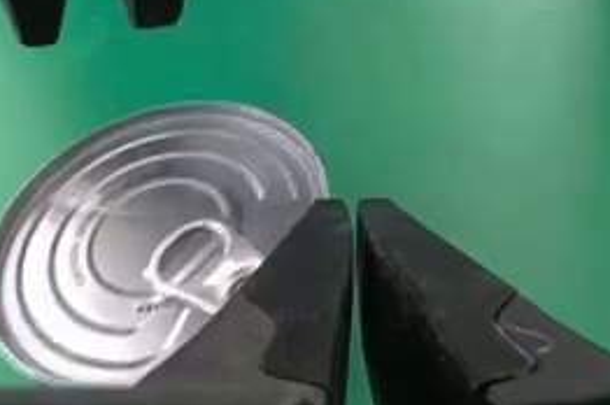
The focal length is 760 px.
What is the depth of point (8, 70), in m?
0.298
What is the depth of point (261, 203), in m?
0.180
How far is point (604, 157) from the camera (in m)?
0.207
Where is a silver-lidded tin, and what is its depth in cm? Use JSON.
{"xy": [150, 217], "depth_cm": 18.5}
